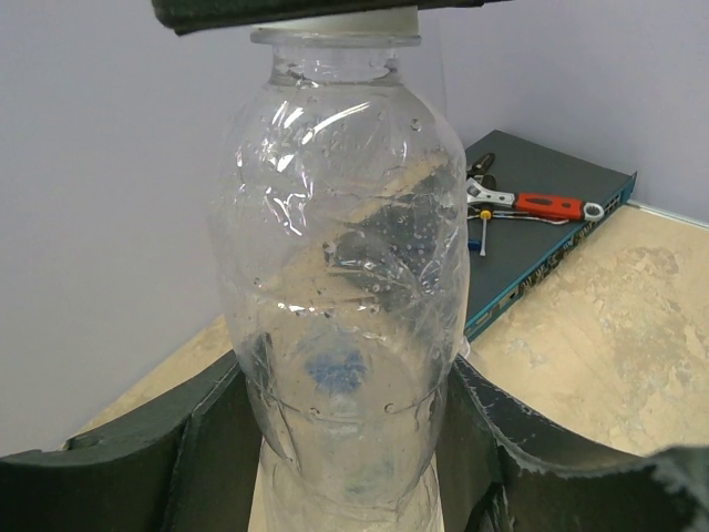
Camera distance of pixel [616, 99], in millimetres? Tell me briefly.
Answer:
Pixel [616, 99] appears at a camera distance of 742 mm.
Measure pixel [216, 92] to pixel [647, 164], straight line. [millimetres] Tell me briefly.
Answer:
The straight-line distance between pixel [216, 92] and pixel [647, 164] is 686 mm.
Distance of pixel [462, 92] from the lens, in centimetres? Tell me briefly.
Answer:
Pixel [462, 92] lies at roughly 96.7 cm from the camera.
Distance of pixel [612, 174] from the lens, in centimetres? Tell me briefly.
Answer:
The camera sees pixel [612, 174] at a depth of 77.8 cm.
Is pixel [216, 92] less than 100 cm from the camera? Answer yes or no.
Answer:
yes
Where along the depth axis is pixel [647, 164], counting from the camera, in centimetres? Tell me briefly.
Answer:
Measured from the camera, pixel [647, 164] is 76.7 cm away.
